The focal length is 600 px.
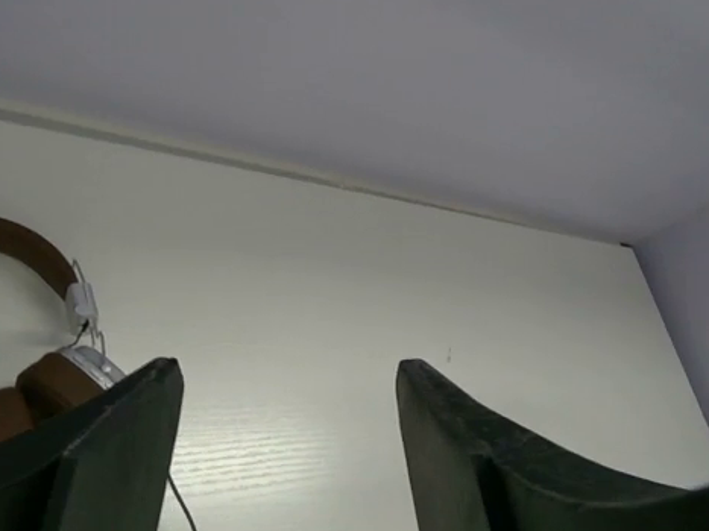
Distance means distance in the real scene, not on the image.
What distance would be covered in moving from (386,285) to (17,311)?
346 millimetres

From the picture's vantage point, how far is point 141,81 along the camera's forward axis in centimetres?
49.4

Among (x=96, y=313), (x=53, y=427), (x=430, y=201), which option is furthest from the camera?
(x=430, y=201)

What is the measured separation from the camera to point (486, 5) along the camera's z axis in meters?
0.50

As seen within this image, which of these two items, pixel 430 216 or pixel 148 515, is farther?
pixel 430 216

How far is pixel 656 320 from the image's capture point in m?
0.89

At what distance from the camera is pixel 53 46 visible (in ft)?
1.45

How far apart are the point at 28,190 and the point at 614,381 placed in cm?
68.6

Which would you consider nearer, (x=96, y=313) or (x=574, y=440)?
(x=96, y=313)

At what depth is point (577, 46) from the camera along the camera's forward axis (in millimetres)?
566

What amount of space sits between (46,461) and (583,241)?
2.904ft

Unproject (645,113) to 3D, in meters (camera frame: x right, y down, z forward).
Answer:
(0.315, -0.164, 0.677)

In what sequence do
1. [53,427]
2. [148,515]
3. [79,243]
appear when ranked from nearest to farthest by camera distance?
[53,427] → [148,515] → [79,243]

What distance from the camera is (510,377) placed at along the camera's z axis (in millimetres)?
652

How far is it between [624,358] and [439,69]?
47.0 cm

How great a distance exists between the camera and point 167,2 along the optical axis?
0.43 metres

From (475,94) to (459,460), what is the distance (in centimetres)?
55.3

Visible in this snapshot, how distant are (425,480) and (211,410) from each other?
0.36 m

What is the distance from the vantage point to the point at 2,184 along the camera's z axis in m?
0.44

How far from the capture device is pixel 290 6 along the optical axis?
461 mm

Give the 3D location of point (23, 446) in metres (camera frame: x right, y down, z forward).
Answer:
(-0.050, 0.027, 0.084)

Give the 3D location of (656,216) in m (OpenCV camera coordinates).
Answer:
(0.435, -0.070, 0.894)
